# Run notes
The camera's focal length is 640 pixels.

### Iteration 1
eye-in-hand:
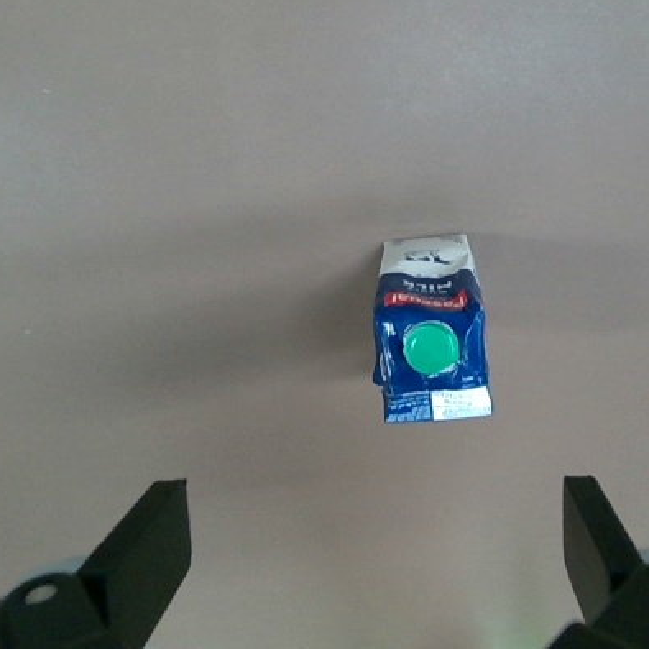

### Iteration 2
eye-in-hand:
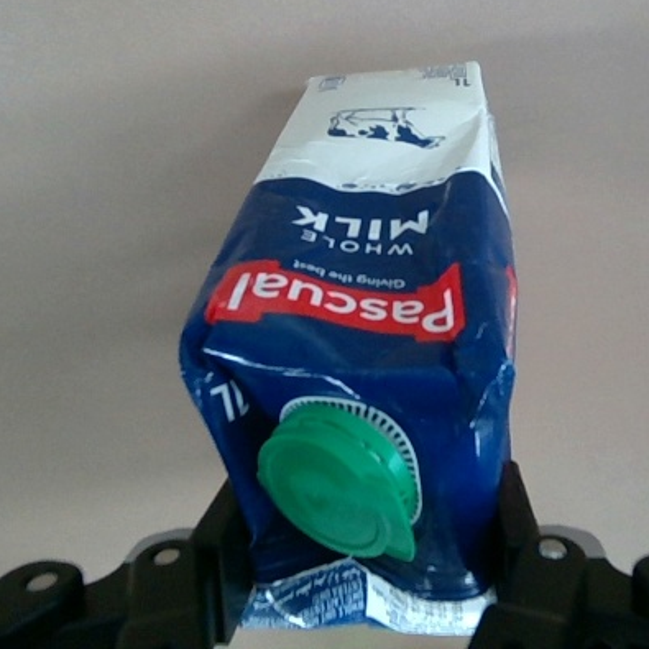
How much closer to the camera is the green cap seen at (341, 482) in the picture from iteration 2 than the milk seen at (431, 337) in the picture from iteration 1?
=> 27.1 centimetres
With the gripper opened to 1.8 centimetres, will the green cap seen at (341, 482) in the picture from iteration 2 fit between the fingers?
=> Nope
